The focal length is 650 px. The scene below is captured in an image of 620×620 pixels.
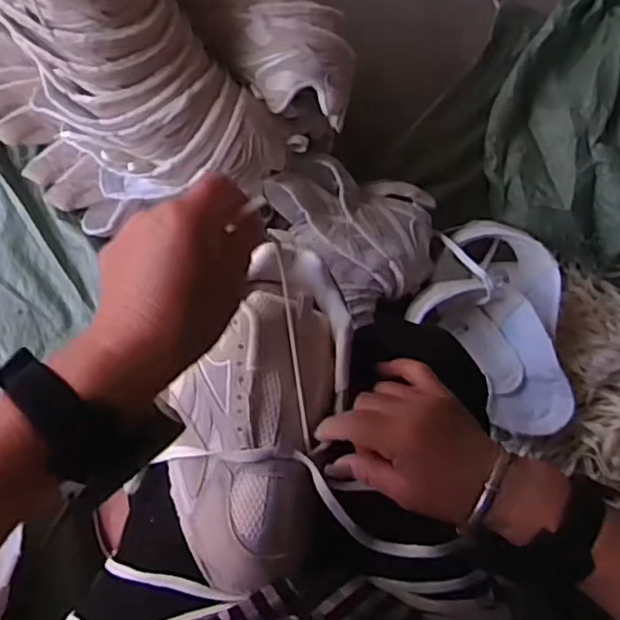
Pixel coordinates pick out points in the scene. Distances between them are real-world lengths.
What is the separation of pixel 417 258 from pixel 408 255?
0.81 inches

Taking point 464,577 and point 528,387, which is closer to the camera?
point 464,577

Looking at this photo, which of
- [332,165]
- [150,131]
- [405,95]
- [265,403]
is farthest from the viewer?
[405,95]

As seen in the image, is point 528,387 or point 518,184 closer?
point 528,387

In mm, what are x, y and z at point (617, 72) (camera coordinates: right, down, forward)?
(484, -373, 1020)

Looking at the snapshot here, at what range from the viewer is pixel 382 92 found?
3.720ft

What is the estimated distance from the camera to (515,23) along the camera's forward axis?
1084 millimetres

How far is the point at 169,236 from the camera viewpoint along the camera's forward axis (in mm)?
321

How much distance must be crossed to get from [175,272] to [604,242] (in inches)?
32.66

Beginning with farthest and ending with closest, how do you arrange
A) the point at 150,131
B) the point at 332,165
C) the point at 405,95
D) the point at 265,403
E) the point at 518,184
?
the point at 405,95 → the point at 518,184 → the point at 332,165 → the point at 150,131 → the point at 265,403

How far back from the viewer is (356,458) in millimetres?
439

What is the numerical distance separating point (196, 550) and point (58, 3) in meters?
0.493

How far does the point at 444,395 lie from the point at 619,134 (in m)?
0.751

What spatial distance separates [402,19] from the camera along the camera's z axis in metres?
1.168

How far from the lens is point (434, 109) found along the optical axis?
1.102 meters

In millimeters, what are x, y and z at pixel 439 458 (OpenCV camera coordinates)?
(79, 91, 398)

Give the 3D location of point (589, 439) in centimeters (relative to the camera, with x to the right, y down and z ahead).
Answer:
(35.7, 16.5, 82.9)

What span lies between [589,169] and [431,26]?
406 mm

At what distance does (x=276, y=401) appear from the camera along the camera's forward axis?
0.449 meters

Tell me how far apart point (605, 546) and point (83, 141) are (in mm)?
674

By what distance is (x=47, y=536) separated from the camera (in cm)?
77.9

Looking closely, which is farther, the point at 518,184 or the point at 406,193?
the point at 518,184

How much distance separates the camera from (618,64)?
1.028 metres
